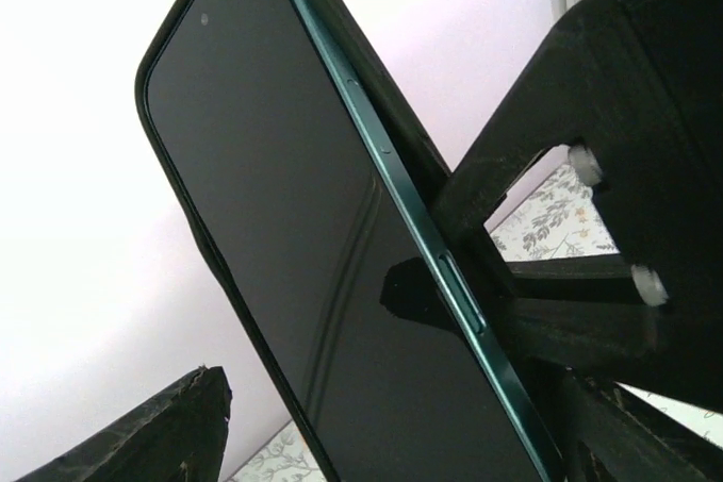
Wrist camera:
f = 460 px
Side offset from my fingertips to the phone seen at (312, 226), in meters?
left 0.020 meters
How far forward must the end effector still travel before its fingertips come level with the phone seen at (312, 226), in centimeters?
3.4 centimeters
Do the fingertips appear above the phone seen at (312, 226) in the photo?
no
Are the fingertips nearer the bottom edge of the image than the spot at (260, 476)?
no
